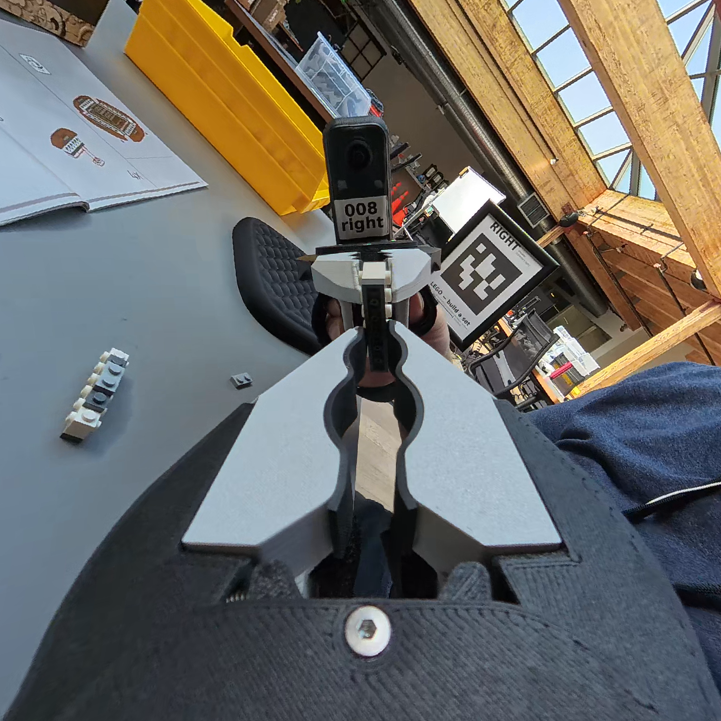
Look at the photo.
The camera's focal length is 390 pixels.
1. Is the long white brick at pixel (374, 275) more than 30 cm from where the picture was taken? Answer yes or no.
No
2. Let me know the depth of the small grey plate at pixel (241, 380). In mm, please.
269 mm
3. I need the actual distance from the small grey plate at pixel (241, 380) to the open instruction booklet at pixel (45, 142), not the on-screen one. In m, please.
0.212 m
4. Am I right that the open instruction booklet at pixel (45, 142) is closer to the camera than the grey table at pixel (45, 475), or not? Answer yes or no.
No
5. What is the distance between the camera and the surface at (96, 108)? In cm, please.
36.4 cm
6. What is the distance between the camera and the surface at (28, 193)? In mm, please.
228 mm
